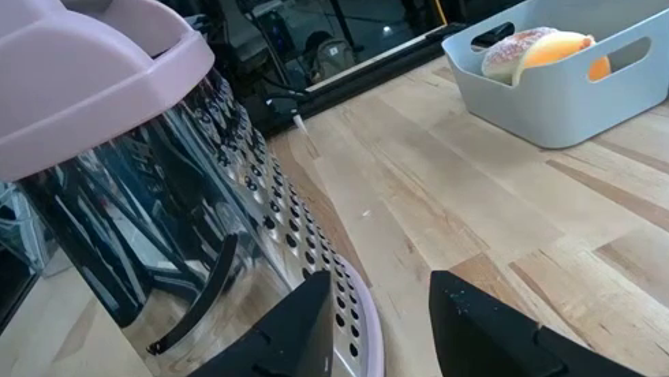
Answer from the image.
[request] The donuts near (533,48) vs the surface at (169,116): is the first one nearer the camera?
[reply] no
[request] Which is farther from the spot the photo was taken from, the surface at (243,170) or the surface at (157,155)?
[reply] The surface at (243,170) is further.
[request] Nearer to camera: the surface at (159,126), or the surface at (632,306)?
[reply] That would be the surface at (159,126).
[request] the surface at (322,135) vs the surface at (604,67), which is further away
[reply] My answer is the surface at (322,135).
